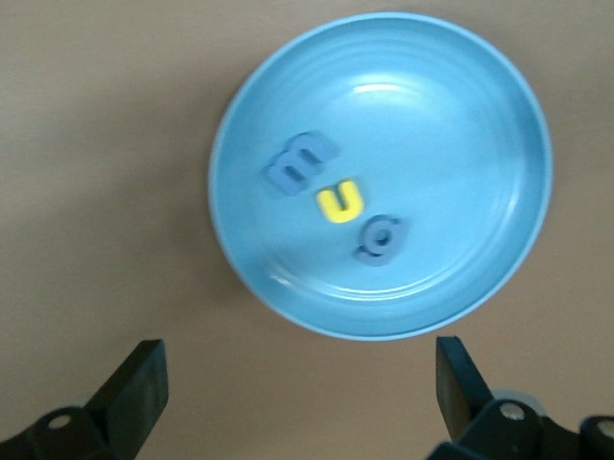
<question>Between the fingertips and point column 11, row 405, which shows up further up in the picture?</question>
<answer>The fingertips.</answer>
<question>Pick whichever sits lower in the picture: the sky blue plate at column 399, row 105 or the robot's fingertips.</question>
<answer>The robot's fingertips.</answer>
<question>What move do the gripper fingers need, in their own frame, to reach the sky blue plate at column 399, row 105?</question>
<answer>5.1 cm right, 8.9 cm up, 11.6 cm forward.</answer>
